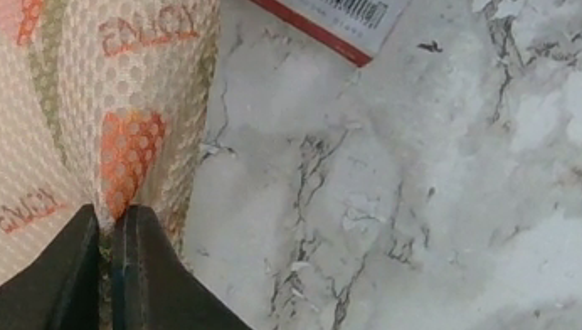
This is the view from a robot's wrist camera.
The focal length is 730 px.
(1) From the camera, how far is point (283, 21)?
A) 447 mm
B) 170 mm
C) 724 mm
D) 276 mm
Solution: D)
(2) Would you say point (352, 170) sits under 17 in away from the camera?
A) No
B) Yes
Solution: B)
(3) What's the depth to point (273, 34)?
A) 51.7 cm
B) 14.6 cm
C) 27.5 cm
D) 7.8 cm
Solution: C)
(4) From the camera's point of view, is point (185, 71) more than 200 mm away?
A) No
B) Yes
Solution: A)
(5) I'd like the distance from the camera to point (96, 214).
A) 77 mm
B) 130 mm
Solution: B)
